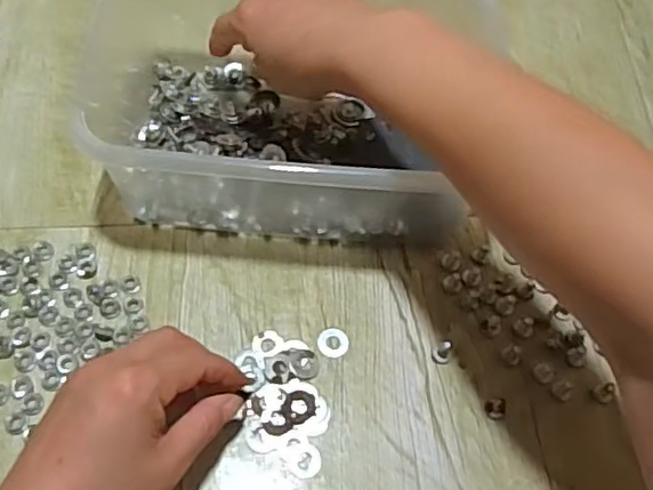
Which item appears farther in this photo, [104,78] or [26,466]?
[104,78]

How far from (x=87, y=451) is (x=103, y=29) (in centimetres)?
35.2

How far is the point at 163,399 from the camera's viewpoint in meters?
0.307

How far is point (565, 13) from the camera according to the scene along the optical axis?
21.98 inches

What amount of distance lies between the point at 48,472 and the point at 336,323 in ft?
0.607

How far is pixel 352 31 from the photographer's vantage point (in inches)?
13.72

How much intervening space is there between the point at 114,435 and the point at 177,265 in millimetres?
152

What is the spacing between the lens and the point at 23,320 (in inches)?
15.50

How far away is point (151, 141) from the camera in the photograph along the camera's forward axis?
0.454 m

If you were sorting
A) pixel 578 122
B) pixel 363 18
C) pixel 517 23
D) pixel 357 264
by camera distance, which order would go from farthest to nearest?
pixel 517 23
pixel 357 264
pixel 363 18
pixel 578 122

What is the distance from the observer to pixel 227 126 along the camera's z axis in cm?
46.4

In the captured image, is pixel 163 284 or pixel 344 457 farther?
pixel 163 284

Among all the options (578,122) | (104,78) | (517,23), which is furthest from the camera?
(517,23)

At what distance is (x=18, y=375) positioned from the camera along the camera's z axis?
1.238ft

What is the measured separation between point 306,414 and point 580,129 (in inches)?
8.17

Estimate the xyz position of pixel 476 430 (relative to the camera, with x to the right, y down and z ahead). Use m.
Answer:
(0.085, 0.105, 0.384)

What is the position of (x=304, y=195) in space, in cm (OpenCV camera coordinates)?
(-1.4, -3.1, 43.0)

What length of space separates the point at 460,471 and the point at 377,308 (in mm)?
106

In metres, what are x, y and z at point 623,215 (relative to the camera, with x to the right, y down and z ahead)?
(0.110, -0.011, 0.255)

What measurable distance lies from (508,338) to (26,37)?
0.409 metres

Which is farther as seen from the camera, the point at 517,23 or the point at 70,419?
the point at 517,23

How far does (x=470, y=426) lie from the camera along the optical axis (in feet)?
1.262

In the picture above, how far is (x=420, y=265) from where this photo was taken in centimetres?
43.4
